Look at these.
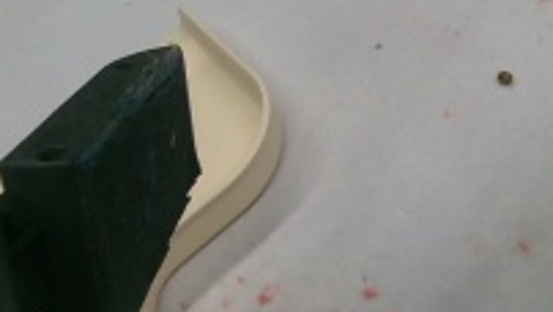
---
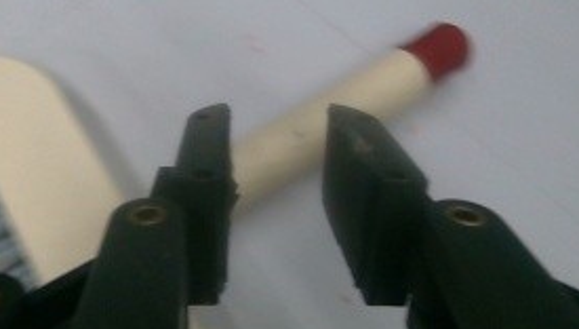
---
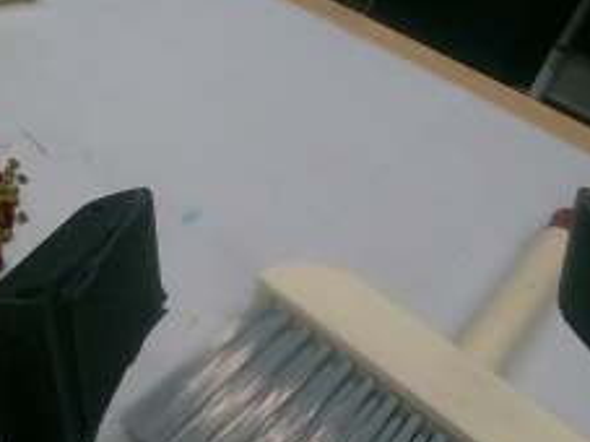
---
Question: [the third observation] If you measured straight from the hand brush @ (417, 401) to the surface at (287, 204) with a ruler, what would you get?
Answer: The 3D distance between the hand brush @ (417, 401) and the surface at (287, 204) comes to 0.120m.

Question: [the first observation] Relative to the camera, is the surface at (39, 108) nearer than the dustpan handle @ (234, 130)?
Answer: no

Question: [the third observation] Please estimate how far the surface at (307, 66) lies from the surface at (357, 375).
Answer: As the crow flies, the surface at (307, 66) to the surface at (357, 375) is 0.255m.

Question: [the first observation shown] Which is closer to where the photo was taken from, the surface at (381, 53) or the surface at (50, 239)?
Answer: Between the surface at (381, 53) and the surface at (50, 239), the one that comes first in depth is the surface at (50, 239).

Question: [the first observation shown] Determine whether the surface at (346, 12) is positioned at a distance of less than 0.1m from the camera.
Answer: no

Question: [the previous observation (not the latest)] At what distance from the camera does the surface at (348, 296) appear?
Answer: Judging by eye, the surface at (348, 296) is 0.161m from the camera.

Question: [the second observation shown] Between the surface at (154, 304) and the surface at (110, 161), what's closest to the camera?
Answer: Of the surface at (154, 304) and the surface at (110, 161), the camera is closer to the surface at (154, 304).

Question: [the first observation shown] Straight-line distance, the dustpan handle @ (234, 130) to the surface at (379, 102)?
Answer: distance from the dustpan handle @ (234, 130) to the surface at (379, 102) is roughly 0.055m

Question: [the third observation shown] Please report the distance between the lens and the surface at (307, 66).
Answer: The estimated depth of the surface at (307, 66) from the camera is 0.403m.

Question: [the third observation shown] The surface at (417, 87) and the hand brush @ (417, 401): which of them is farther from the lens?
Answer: When the surface at (417, 87) and the hand brush @ (417, 401) are compared by camera distance, the farther is the surface at (417, 87).

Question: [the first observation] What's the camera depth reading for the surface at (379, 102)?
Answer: The surface at (379, 102) appears at a camera distance of 0.206m.

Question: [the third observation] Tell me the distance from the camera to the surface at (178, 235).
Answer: The estimated depth of the surface at (178, 235) from the camera is 0.249m.

